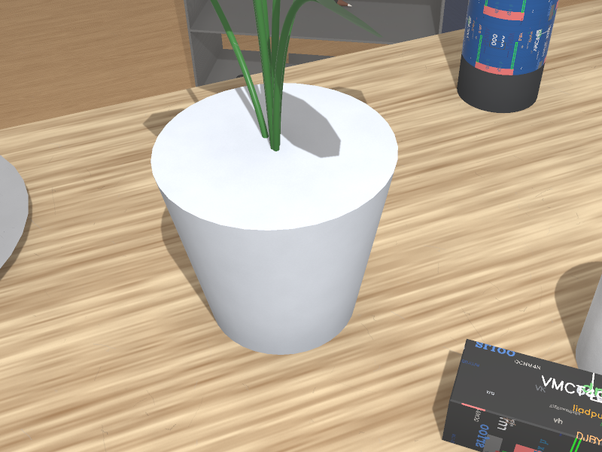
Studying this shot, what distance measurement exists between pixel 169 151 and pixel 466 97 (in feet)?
1.18

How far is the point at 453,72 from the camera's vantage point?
73.7 cm

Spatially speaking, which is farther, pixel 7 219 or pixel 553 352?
pixel 7 219

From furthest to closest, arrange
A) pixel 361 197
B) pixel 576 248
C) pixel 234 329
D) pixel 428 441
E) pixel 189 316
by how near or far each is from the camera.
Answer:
pixel 576 248 → pixel 189 316 → pixel 234 329 → pixel 428 441 → pixel 361 197

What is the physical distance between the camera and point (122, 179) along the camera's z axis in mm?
621

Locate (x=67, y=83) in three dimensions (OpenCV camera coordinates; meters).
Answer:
(-0.642, -0.392, 2.020)

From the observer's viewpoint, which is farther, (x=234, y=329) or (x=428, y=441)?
(x=234, y=329)

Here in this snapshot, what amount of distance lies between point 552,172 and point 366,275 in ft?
0.66

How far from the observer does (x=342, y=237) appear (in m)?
0.40

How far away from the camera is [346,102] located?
0.46m

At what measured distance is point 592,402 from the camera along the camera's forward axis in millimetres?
399

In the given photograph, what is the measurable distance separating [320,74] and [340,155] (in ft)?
1.11

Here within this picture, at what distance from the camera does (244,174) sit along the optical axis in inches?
16.22

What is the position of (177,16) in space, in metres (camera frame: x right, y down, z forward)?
(-0.386, -0.657, 2.304)

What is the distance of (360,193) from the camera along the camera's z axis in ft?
1.30

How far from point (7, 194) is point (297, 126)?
0.27 meters

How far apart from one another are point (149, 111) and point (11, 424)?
1.125 feet

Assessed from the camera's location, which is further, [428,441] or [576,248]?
[576,248]

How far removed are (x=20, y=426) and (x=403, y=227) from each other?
302mm

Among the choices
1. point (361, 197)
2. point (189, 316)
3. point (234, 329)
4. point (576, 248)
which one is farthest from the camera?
point (576, 248)

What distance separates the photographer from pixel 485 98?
676 millimetres

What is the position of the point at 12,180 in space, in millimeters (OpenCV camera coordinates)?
(-235, -37, 598)

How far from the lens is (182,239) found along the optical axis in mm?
432
